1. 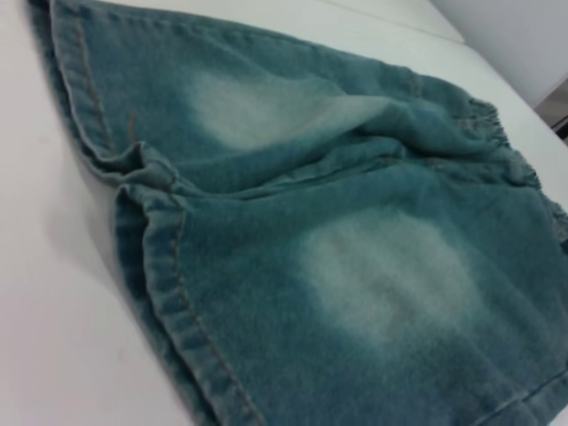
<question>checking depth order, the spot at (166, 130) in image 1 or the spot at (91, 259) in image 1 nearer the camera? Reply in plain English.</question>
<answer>The nearer to the camera, of the spot at (166, 130) in image 1 and the spot at (91, 259) in image 1, is the spot at (91, 259) in image 1.</answer>
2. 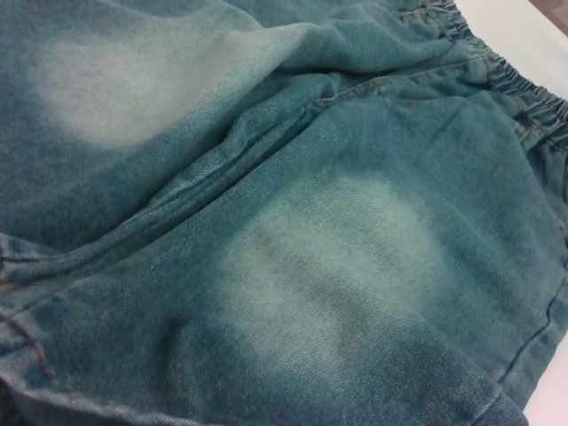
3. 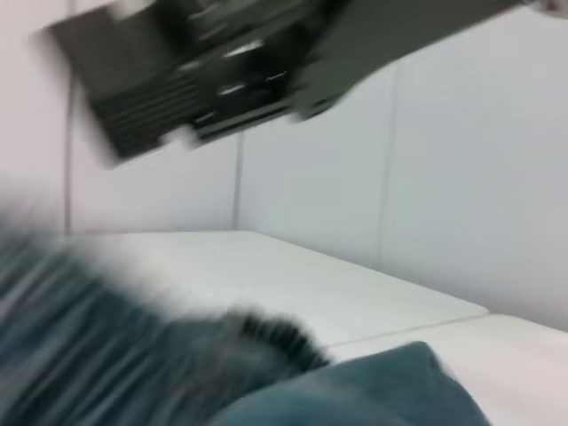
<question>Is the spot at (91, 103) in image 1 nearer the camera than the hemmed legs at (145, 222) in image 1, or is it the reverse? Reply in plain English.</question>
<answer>From the camera's viewpoint, the closer of the spot at (91, 103) in image 1 and the hemmed legs at (145, 222) in image 1 is the hemmed legs at (145, 222) in image 1.</answer>
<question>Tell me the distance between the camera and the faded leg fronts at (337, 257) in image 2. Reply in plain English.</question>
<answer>The image puts the faded leg fronts at (337, 257) in image 2 at a depth of 284mm.</answer>
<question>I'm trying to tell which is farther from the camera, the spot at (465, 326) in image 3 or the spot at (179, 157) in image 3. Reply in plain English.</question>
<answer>Ranking the spot at (465, 326) in image 3 and the spot at (179, 157) in image 3 by depth, the farther comes out as the spot at (179, 157) in image 3.</answer>
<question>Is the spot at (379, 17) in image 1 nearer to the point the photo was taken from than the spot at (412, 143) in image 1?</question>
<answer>No</answer>
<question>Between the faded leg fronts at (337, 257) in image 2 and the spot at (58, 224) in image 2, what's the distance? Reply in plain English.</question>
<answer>The faded leg fronts at (337, 257) in image 2 and the spot at (58, 224) in image 2 are 137mm apart.</answer>
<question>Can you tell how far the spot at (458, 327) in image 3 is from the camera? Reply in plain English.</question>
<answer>Looking through the camera, the spot at (458, 327) in image 3 is about 635mm away.</answer>
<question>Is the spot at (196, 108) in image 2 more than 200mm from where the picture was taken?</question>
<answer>Yes</answer>
